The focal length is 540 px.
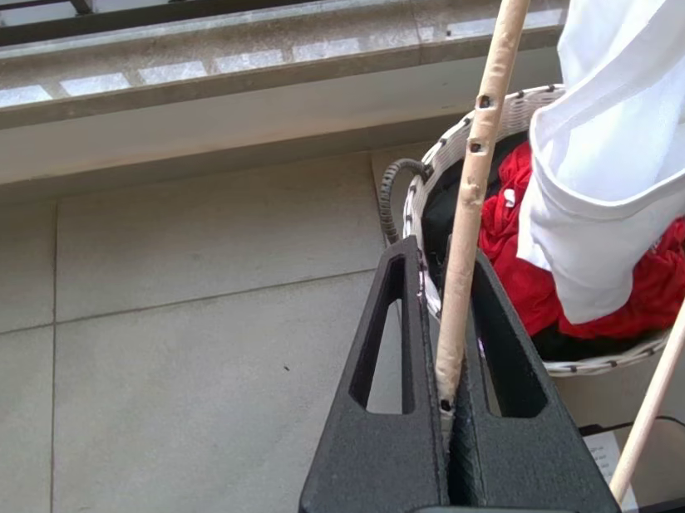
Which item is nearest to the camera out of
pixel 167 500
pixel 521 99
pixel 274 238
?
pixel 521 99

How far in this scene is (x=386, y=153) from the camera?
106.7 centimetres

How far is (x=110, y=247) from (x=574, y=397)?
0.882m

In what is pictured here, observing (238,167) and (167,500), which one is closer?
(167,500)

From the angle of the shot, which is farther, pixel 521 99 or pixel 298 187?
pixel 298 187

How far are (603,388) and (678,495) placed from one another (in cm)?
32.8

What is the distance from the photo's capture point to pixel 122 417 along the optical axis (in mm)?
921

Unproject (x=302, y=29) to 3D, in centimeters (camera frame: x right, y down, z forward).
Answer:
(-6.0, -34.7, 84.4)

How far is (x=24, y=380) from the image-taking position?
0.961 metres

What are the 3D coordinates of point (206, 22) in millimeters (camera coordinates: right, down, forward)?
(-203, -352, 842)

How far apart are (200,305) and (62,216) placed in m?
0.338

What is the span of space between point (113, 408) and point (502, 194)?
725mm

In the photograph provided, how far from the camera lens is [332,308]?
97.2cm

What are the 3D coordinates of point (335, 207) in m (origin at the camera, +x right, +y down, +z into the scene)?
(-0.012, -0.092, 1.042)

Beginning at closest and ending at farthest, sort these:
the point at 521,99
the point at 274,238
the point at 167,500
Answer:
the point at 521,99
the point at 167,500
the point at 274,238

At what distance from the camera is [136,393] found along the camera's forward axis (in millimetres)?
938

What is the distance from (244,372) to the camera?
94.0 centimetres

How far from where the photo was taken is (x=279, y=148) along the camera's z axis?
1.010 m

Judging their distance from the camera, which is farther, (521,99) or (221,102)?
(221,102)

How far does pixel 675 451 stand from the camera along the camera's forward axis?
582 millimetres

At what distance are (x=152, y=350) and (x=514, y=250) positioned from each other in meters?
0.658

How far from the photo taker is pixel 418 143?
1.058m

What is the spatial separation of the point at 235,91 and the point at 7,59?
0.350 m
